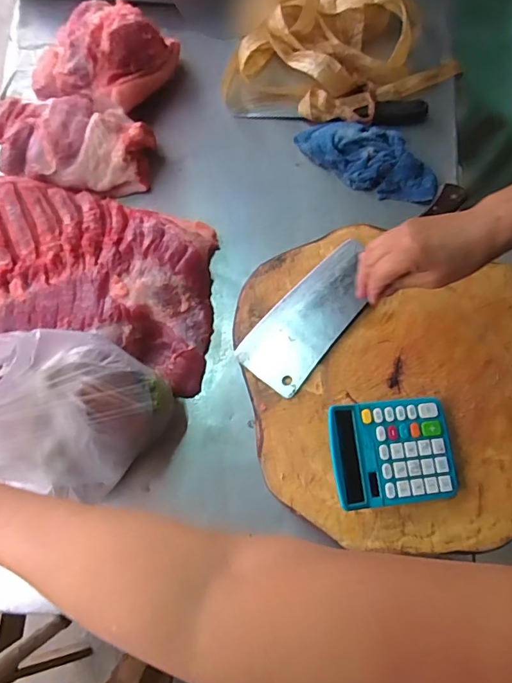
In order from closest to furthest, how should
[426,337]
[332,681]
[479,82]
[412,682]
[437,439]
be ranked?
[412,682] → [332,681] → [437,439] → [426,337] → [479,82]

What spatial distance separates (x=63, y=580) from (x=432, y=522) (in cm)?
40.3

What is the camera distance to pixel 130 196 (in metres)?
0.74

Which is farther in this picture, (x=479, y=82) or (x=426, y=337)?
(x=479, y=82)

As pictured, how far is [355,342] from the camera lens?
576 millimetres

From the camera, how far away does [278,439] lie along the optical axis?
548 mm

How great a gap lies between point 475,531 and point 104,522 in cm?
41.8

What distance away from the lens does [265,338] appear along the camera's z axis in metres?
0.58

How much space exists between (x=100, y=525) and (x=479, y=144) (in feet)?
3.16

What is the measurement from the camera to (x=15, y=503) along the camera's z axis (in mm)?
324

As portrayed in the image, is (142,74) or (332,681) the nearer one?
(332,681)

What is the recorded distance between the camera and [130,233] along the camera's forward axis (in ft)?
2.23

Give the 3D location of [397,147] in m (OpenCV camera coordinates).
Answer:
(0.224, -0.304, 0.718)

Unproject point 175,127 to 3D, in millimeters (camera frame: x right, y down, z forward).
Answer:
(-133, -353, 780)

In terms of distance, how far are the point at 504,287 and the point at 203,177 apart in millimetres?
490

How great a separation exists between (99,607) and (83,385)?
29.5 cm

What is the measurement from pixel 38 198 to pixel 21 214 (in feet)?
0.11

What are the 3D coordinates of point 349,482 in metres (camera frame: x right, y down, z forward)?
(0.106, 0.159, 0.495)

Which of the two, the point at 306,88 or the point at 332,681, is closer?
the point at 332,681

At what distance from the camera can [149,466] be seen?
634 millimetres

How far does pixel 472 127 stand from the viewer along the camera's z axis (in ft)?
2.97

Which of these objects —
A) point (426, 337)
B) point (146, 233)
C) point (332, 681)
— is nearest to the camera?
point (332, 681)

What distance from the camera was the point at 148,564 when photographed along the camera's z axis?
26.5cm
